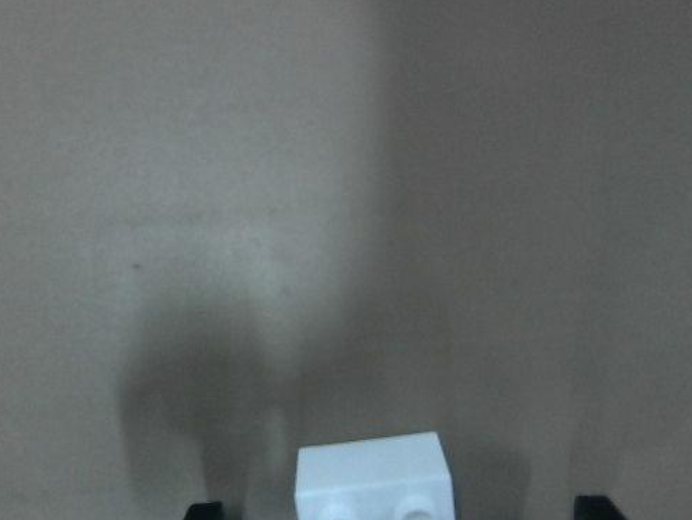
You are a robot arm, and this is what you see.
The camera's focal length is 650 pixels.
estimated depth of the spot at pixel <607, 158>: 0.134 m.
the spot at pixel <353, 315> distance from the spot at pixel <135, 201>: 0.051 m.
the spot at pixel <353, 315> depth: 0.141 m.
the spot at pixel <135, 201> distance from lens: 0.134 m.
